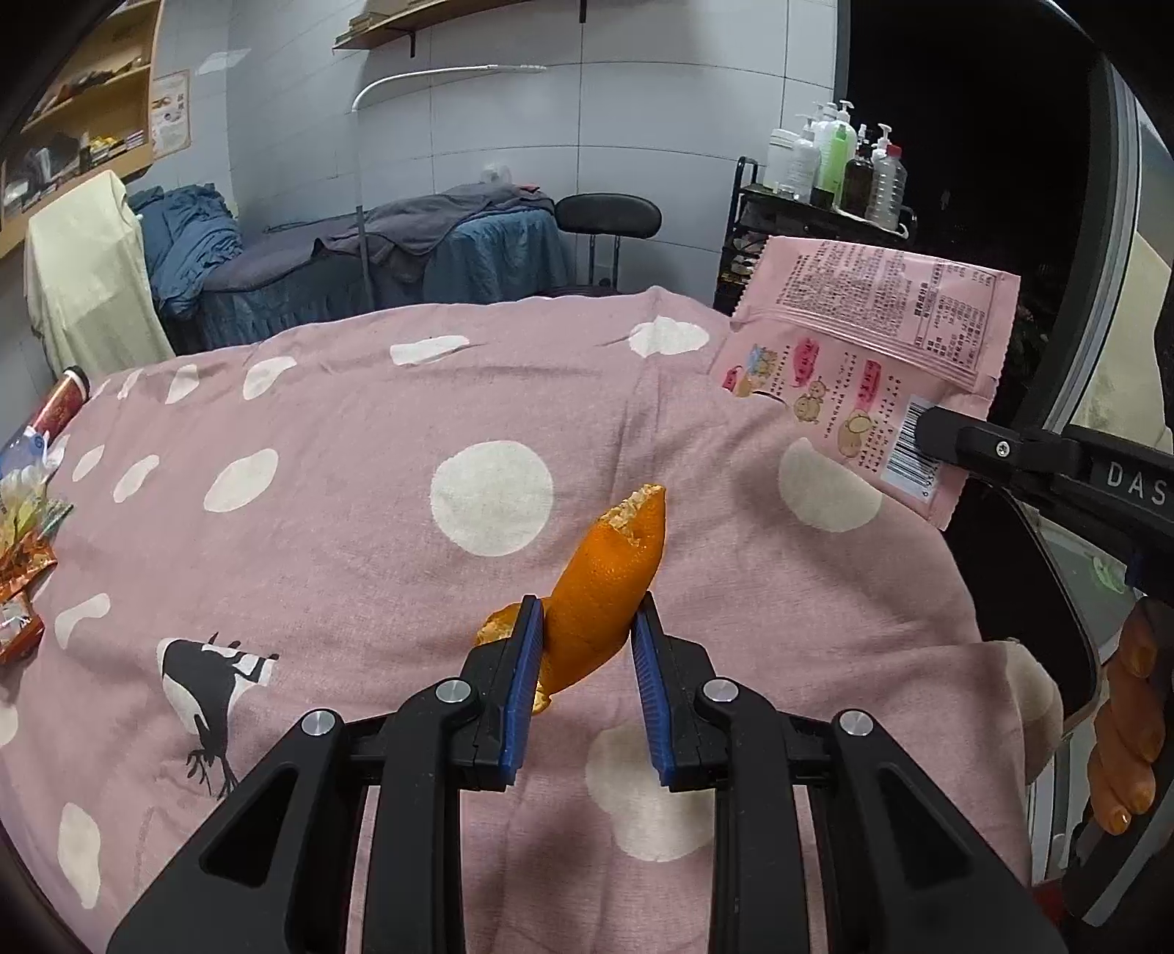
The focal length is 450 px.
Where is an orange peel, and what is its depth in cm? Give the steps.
Pixel: (588, 610)
Edge pixels: (560, 575), (630, 620)
Size in the image = √((630 − 560)² + (620 − 575)²) = 83 px
Physical size ≈ 2.2 cm
Distance from the camera = focal length × physical size / size in the image = 450 × 2.2 / 83 = 11.9 cm
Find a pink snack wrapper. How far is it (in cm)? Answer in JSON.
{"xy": [858, 339], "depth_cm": 14.9}
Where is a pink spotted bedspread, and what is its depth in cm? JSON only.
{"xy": [323, 498], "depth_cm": 23.2}
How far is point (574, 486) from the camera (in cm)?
25.1
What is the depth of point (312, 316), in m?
0.958
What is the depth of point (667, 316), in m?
0.358
